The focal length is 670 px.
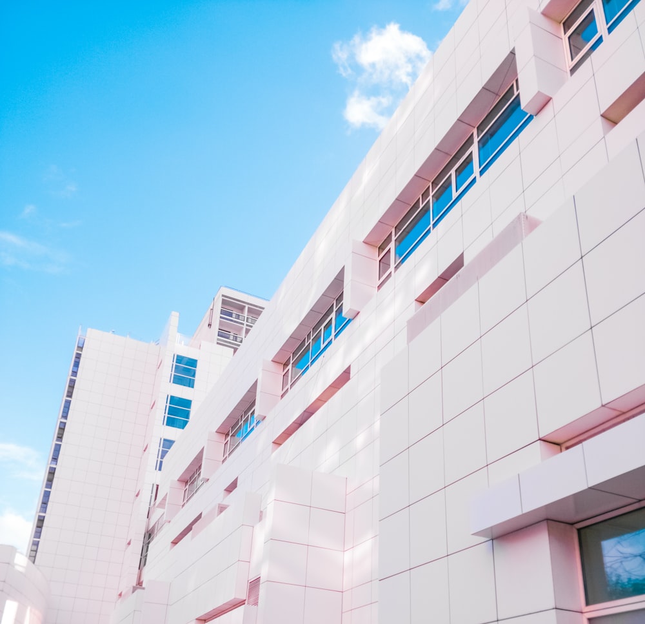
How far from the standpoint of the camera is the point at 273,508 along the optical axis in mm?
16531

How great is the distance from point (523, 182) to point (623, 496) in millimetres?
7646

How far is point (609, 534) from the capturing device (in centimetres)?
816

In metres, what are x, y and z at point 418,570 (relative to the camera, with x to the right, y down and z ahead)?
(1.53, 4.13, 10.79)

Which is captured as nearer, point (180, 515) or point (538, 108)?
point (538, 108)

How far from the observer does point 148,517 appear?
48594 mm

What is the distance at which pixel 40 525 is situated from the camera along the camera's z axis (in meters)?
61.1

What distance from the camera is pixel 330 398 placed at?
21312mm

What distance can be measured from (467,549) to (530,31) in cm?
1087

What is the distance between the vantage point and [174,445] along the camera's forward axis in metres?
43.8

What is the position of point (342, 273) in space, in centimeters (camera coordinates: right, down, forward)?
(67, -131, 2280)

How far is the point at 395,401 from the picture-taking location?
13008mm

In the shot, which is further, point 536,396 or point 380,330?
point 380,330

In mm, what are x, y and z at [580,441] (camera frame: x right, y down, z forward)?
(3384, 1698, 8828)

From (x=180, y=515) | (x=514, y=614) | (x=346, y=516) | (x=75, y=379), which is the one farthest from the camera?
(x=75, y=379)

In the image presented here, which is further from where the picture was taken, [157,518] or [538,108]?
[157,518]

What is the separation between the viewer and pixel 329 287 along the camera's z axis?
77.6 ft

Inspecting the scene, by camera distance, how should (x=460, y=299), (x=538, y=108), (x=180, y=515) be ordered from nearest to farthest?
(x=460, y=299) → (x=538, y=108) → (x=180, y=515)

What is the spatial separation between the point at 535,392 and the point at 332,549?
31.0ft

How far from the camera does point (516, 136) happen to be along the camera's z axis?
1539 centimetres

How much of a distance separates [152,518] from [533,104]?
1608 inches

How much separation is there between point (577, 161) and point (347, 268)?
1008 centimetres

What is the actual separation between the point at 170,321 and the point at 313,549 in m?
48.5
